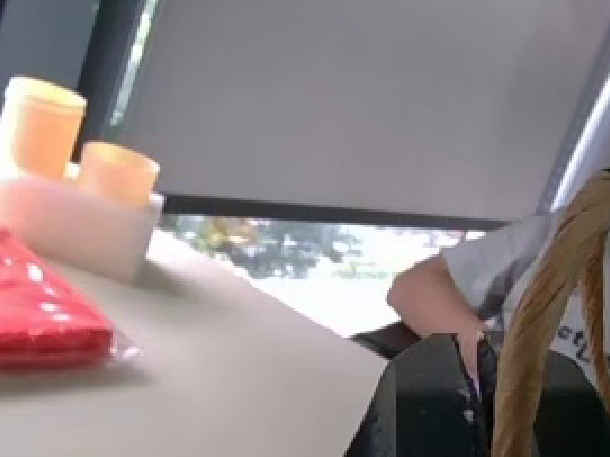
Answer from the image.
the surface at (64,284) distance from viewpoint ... 60.2 cm
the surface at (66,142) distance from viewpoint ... 70.8 cm
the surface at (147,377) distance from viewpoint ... 57.3 cm
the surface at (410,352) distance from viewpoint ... 8.6 cm
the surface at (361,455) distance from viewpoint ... 7.1 cm
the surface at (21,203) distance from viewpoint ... 67.4 cm
